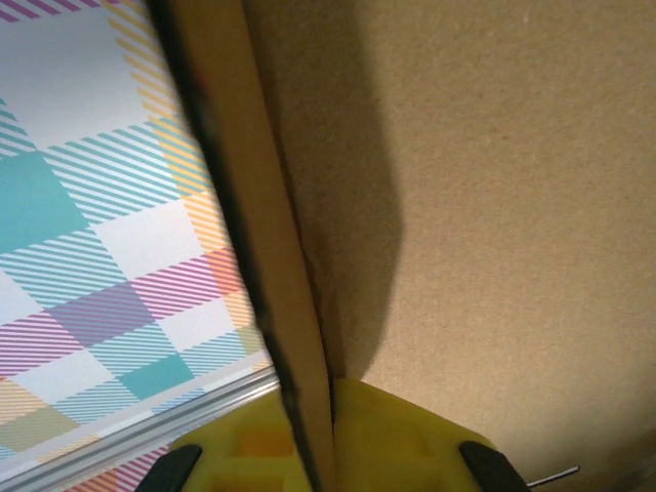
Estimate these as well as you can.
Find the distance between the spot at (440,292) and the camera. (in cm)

Around 8.4 cm.

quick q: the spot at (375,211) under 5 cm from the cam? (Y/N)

N

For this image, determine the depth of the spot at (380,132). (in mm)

The depth is 64 mm.

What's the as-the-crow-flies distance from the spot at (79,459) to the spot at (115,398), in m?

About 0.150 m apart.

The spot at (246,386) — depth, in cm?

I'd estimate 70.7 cm.

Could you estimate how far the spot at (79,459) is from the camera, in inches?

Close to 25.1 in.

